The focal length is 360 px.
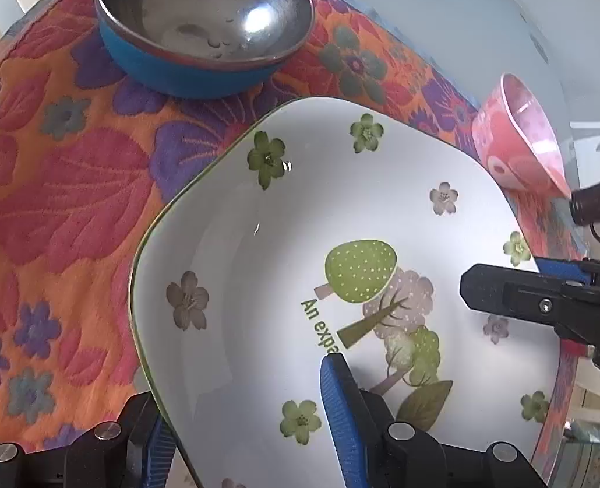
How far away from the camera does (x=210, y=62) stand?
0.449ft

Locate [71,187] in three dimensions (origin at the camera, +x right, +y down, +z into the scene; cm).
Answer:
(-11.3, -3.1, 15.3)

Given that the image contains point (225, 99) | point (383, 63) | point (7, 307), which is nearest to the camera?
point (7, 307)

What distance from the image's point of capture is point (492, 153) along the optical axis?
29.8 centimetres

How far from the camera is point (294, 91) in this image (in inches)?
8.88

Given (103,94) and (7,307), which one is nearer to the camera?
(7,307)

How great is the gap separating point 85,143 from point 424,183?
172 millimetres

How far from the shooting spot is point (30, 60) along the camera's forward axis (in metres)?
0.146

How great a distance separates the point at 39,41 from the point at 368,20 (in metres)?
0.276

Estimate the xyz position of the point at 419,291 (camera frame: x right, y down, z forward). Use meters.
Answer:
(0.055, 0.021, 0.158)

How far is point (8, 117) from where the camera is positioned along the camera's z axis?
0.452 ft

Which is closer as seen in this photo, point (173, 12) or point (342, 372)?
point (342, 372)

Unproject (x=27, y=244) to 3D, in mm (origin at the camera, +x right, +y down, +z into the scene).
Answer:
(-131, -2, 138)

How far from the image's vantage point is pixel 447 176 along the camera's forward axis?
0.165 meters

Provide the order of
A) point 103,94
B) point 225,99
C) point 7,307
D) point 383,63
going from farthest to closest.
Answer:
point 383,63
point 225,99
point 103,94
point 7,307

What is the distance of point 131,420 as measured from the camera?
0.074m

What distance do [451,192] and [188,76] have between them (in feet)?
0.443

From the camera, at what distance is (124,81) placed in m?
0.173

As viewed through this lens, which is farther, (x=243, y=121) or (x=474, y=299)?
(x=243, y=121)

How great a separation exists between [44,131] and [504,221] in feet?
0.798

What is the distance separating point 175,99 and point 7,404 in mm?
189

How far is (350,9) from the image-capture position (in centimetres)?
28.4
